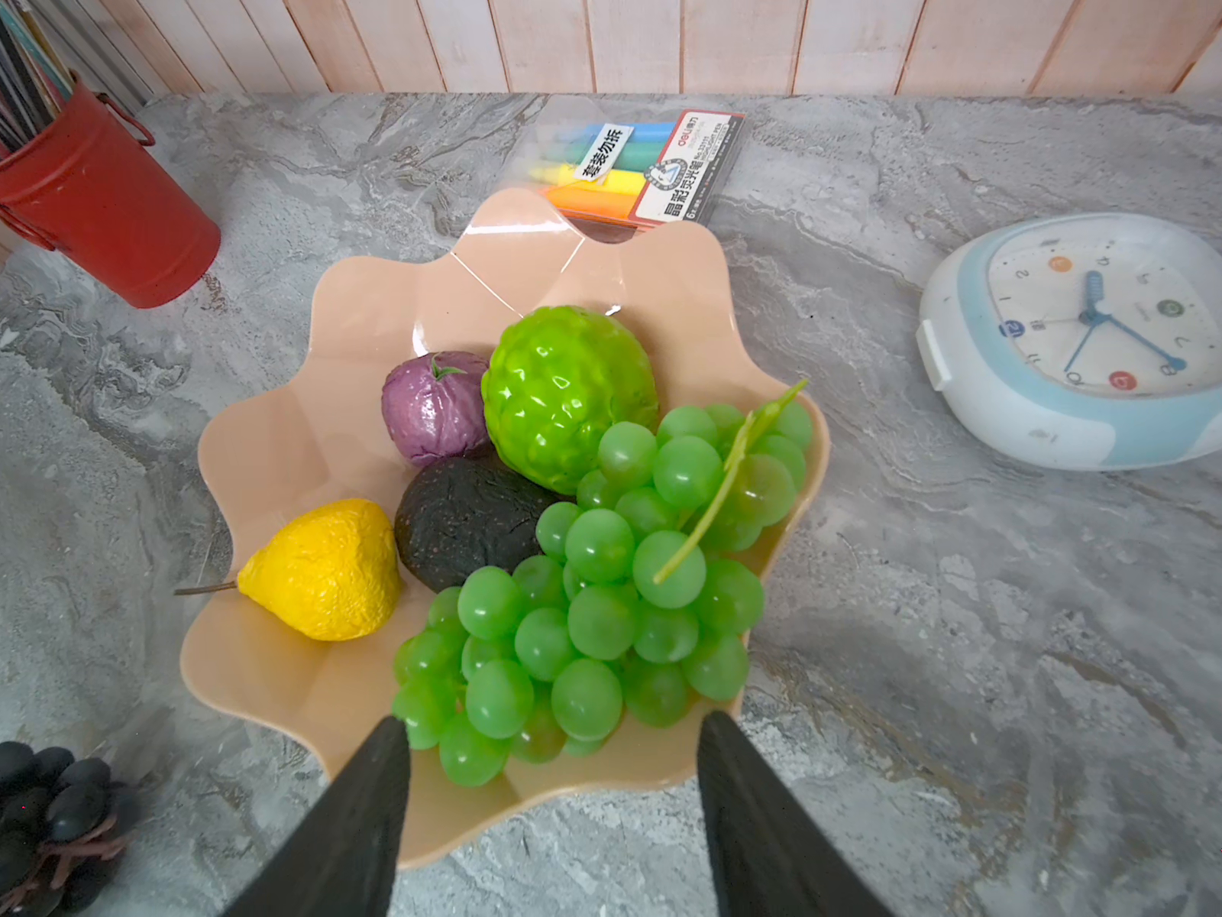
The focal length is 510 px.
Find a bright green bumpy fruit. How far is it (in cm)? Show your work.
Pixel: (567, 390)
Opposite edges: (496, 448), (632, 334)
Size in the image = √((632 − 496)² + (448 − 334)²) = 177 px
Real size ≈ 6.8 cm
Distance = focal length × real size ÷ size in the image = 510 × 6.8 ÷ 177 = 19.6 cm
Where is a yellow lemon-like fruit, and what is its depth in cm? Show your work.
Pixel: (328, 572)
Opposite edges: (286, 524), (382, 626)
Size in the image = √((382 − 286)² + (626 − 524)²) = 140 px
Real size ≈ 5.2 cm
Distance = focal length × real size ÷ size in the image = 510 × 5.2 ÷ 140 = 18.9 cm
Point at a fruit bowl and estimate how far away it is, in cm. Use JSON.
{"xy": [359, 301], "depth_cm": 26.4}
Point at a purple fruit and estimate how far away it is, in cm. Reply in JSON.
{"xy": [434, 405], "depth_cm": 22.2}
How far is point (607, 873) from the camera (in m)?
0.187
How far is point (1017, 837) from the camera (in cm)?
16.6
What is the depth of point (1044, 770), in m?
0.171
